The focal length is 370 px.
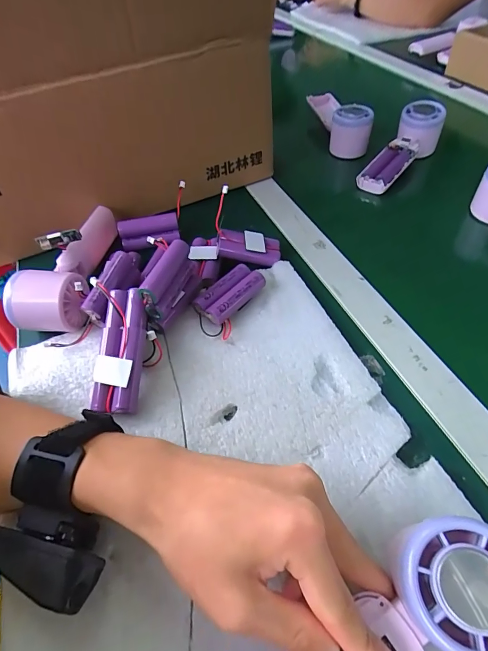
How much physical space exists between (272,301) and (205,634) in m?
0.25

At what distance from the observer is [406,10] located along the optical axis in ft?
3.20

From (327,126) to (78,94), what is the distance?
0.38 meters

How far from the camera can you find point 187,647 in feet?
0.66

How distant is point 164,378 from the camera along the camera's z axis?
0.31 m

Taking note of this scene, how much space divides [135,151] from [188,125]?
8.3cm

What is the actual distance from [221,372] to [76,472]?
0.452ft

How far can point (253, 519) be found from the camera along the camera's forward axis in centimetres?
16.8

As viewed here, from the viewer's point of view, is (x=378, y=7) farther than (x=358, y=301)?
Yes

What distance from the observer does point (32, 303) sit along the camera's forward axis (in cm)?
33.6

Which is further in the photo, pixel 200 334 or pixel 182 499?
pixel 200 334

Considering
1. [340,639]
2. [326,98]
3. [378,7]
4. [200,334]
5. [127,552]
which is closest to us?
[340,639]

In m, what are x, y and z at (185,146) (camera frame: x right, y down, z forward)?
(-0.076, -0.234, 0.489)

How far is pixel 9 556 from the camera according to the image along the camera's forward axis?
20.4 centimetres

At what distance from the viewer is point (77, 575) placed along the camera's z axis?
7.71 inches

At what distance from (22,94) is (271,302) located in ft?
0.94

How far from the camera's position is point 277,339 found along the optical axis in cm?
32.8

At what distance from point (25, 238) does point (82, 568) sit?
350 millimetres

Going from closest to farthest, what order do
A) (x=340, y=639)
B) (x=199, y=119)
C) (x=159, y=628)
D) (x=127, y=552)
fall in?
1. (x=340, y=639)
2. (x=159, y=628)
3. (x=127, y=552)
4. (x=199, y=119)

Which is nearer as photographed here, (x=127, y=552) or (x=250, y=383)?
(x=127, y=552)

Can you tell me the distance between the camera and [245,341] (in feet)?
1.08

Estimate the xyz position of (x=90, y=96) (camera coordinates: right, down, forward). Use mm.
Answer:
(-153, -227, 371)

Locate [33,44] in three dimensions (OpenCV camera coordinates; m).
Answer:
(-0.158, -0.211, 0.281)
